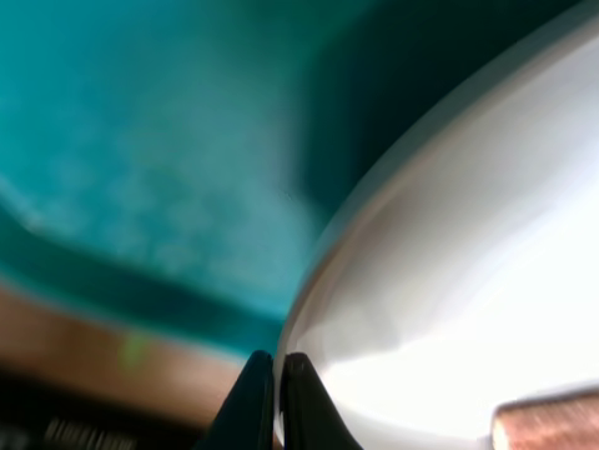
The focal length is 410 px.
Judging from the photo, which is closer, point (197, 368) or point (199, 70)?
point (199, 70)

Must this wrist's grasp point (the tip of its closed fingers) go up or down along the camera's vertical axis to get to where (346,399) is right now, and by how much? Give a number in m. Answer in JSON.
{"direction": "down", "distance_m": 0.018}

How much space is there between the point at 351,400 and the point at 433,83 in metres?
0.09

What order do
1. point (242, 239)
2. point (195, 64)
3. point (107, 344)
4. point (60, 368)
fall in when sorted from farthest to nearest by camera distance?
point (60, 368)
point (107, 344)
point (242, 239)
point (195, 64)

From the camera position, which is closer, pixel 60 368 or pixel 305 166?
pixel 305 166

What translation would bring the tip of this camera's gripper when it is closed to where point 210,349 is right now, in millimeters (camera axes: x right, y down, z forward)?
(-25, 9, 45)

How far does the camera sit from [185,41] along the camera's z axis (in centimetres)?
8.5

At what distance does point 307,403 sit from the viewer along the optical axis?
2.65 inches

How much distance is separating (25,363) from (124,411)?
0.06 meters

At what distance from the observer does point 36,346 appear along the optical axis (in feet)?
0.64

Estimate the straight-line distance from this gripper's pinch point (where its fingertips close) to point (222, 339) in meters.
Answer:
0.05

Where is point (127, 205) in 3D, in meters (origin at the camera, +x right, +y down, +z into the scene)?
(-0.051, -0.006, 0.118)

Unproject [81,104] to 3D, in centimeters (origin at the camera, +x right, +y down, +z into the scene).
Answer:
(-5.4, -3.0, 9.6)

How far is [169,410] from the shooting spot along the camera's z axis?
227 mm

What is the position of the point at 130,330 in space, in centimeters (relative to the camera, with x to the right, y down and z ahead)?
(-7.4, 4.6, 17.2)

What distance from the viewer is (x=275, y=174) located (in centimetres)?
10.6

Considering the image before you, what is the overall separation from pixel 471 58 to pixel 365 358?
7.9cm

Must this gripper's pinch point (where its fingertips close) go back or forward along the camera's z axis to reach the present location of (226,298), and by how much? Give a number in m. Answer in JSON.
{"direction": "forward", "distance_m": 0.048}

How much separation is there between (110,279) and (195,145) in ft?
0.20

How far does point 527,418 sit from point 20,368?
24.1 cm

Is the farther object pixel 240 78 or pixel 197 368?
pixel 197 368

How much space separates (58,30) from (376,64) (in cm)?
6.9

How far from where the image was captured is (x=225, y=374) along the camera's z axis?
189mm

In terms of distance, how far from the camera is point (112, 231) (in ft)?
0.41

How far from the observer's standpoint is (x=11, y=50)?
0.09 meters

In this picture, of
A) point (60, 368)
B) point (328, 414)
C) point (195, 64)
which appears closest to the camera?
point (328, 414)

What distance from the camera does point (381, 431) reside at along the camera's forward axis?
5.21 inches
